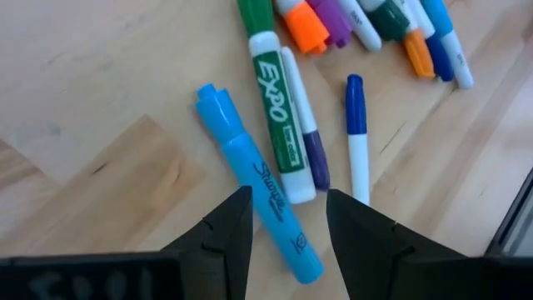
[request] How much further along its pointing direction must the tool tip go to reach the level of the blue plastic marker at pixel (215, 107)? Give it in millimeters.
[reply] 32 millimeters
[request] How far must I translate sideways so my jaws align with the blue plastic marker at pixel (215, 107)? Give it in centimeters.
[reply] left 3.6 centimeters
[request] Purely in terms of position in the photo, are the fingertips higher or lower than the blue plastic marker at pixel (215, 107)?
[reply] lower
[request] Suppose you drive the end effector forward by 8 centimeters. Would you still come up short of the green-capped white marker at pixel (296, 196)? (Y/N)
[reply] N
